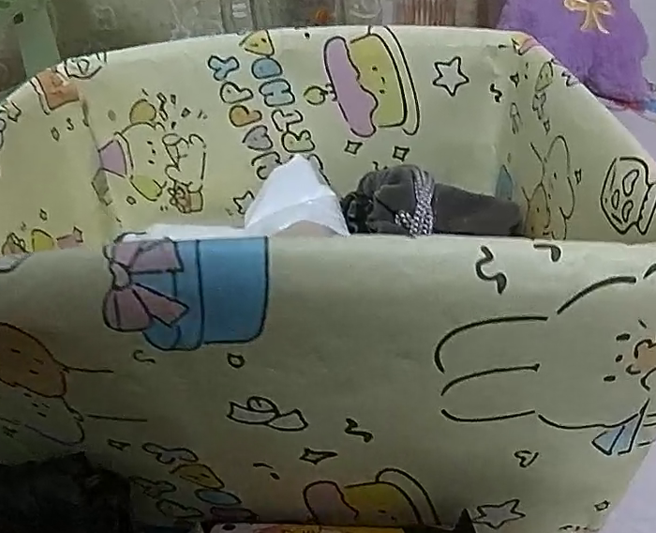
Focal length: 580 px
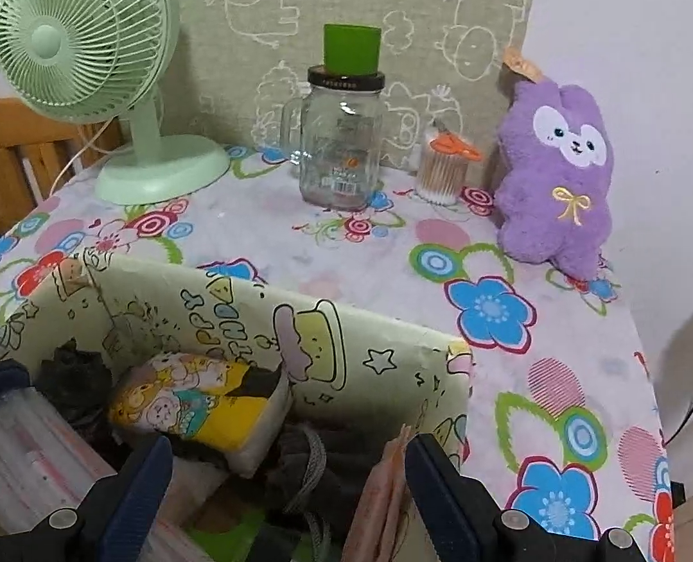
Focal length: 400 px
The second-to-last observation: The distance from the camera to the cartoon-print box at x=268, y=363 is 9.8 centimeters.
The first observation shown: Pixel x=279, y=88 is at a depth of 21.8 centimeters.
